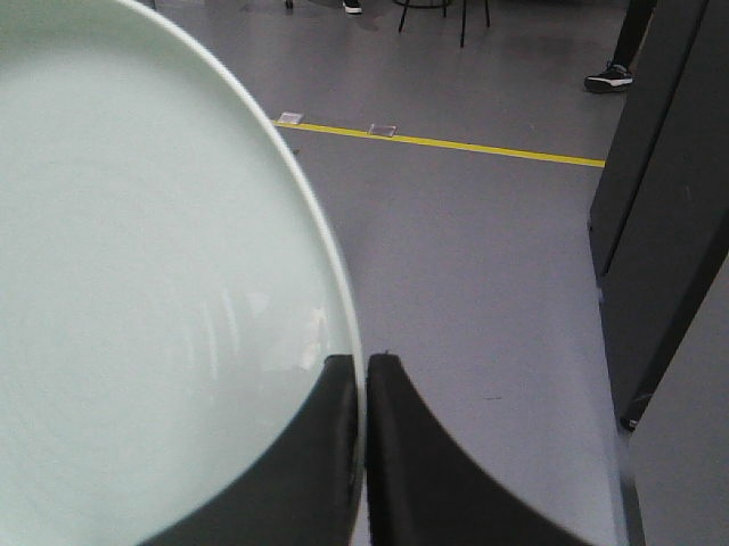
How far is the surface at 354,423 from the surface at 146,262?
1: 8.2 centimetres 2: 19.9 centimetres 3: 12.8 centimetres
1
How far is the surface at 60,224 from me, looking through this camera?
1: 4.3 centimetres 2: 15.4 centimetres 3: 8.1 centimetres
2
Please tell me the depth of the surface at 354,423 as seen from the camera.
1: 9.5 centimetres 2: 5.5 centimetres 3: 16.3 centimetres 4: 28.1 centimetres
1
Range to the surface at 124,143?
1: 29.7 centimetres 2: 14.6 centimetres 3: 20.8 centimetres 4: 42.4 centimetres
2
The surface at 121,338 is how far from the camera?
1: 22.5 centimetres 2: 15.3 centimetres
2
What's the distance to the surface at 146,262 from the camera position?
1: 21.3 centimetres 2: 10.4 centimetres 3: 14.9 centimetres
3
